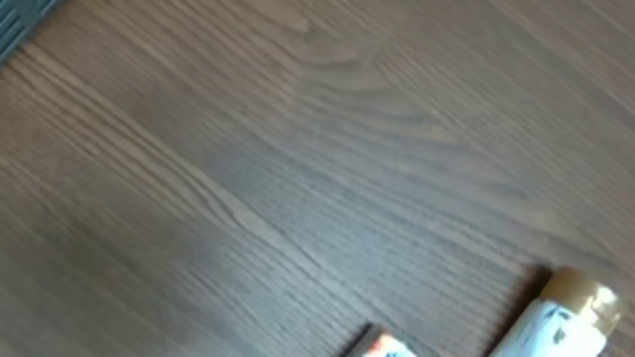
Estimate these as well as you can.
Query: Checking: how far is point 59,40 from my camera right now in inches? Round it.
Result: 17
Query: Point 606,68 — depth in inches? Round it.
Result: 20
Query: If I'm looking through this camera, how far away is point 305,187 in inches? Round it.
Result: 18
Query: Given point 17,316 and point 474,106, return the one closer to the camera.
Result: point 17,316
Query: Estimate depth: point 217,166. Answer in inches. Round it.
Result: 17
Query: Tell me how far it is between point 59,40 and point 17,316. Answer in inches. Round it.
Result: 7
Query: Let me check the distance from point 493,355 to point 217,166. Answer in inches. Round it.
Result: 9
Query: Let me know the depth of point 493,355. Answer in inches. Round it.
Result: 18
